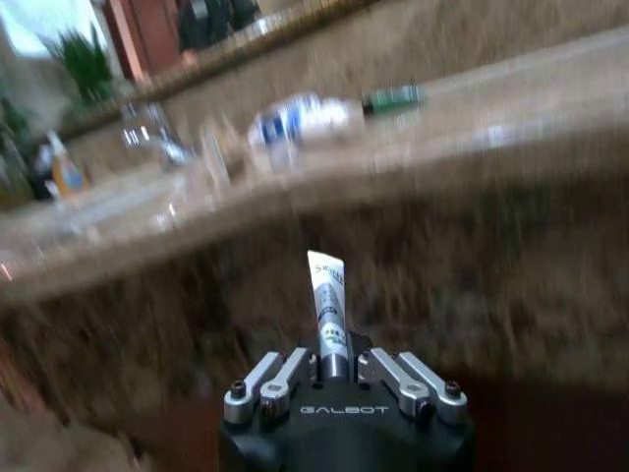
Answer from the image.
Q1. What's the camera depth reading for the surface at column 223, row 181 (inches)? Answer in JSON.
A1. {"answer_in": 15.8}

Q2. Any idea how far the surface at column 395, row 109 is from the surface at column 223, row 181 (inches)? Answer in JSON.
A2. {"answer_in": 10.9}

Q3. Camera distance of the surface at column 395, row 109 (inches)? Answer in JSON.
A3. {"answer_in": 19.6}

